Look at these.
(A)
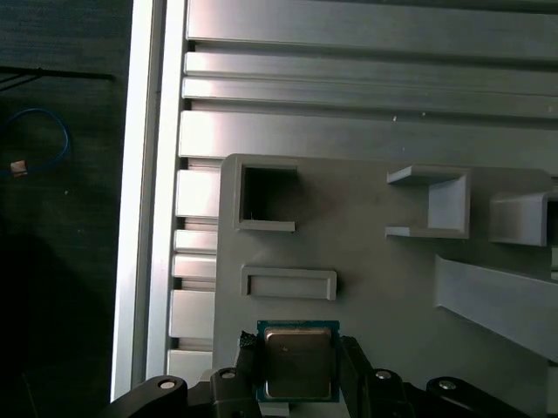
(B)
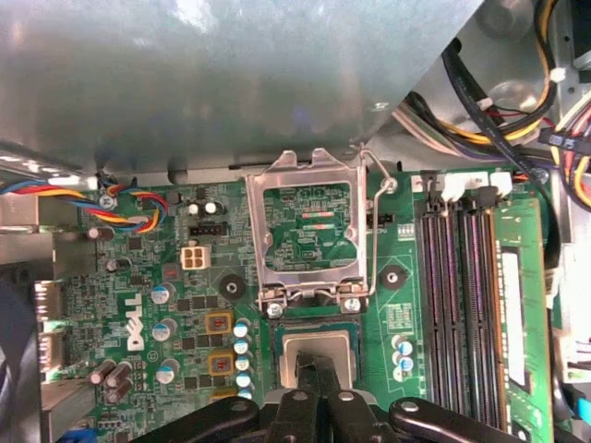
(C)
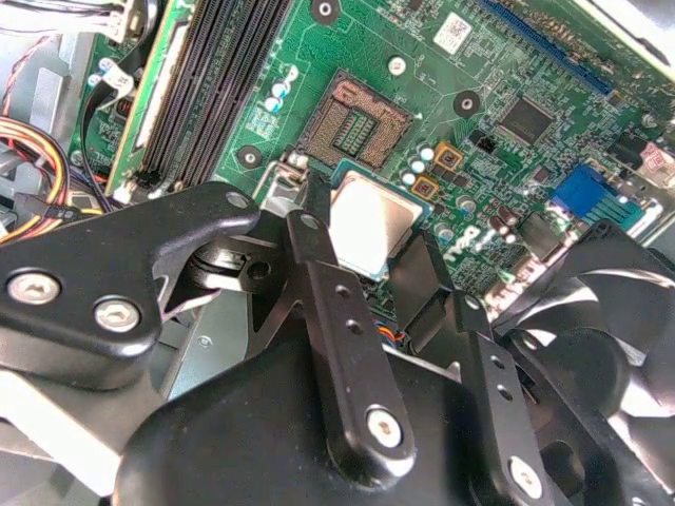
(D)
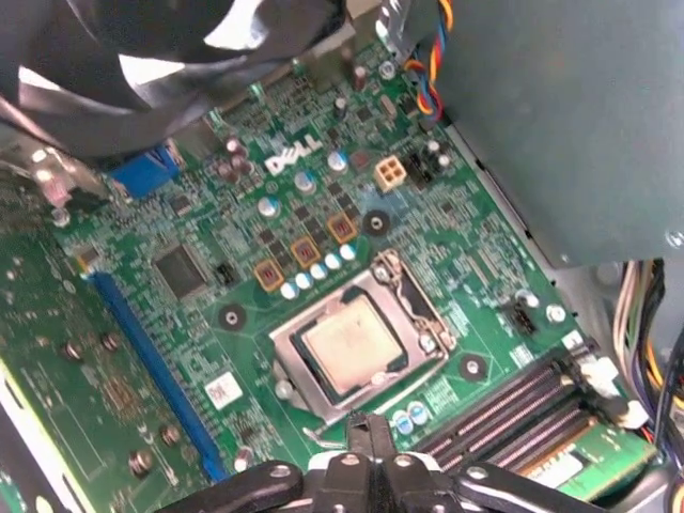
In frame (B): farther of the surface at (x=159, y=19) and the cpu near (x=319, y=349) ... cpu near (x=319, y=349)
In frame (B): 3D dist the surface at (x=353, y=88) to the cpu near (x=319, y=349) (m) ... 0.117
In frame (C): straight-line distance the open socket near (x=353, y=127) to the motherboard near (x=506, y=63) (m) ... 0.073
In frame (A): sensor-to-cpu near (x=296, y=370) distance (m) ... 0.148
